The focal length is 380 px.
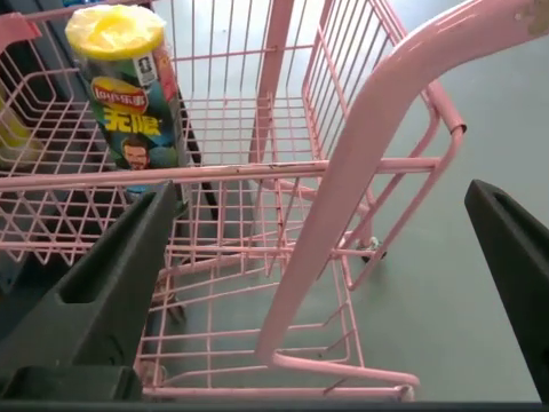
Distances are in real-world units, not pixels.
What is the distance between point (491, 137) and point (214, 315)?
3.876 feet

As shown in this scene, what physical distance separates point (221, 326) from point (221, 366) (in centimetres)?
8.5

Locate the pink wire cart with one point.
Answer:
(349, 172)

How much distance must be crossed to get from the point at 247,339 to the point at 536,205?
3.249ft

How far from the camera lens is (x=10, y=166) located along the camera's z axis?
1.955ft

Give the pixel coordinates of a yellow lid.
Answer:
(116, 37)

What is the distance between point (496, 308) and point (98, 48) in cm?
104.0

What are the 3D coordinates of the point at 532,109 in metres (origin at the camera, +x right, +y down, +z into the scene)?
(1.032, -0.387, 1.449)

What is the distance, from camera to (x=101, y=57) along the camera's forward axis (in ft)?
0.871

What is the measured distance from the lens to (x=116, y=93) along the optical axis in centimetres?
29.5

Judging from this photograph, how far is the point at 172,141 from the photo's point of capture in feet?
1.114

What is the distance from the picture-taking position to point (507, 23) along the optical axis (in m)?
0.161

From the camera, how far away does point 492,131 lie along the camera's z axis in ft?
4.530

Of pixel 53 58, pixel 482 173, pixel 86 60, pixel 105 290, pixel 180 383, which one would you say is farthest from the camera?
pixel 482 173

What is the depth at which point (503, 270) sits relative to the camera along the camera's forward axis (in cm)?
9.3

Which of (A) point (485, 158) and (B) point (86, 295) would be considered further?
(A) point (485, 158)

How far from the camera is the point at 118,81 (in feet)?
0.933

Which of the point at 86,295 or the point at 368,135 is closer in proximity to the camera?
the point at 86,295

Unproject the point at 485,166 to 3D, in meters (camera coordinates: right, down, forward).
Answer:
(0.737, -0.137, 1.273)
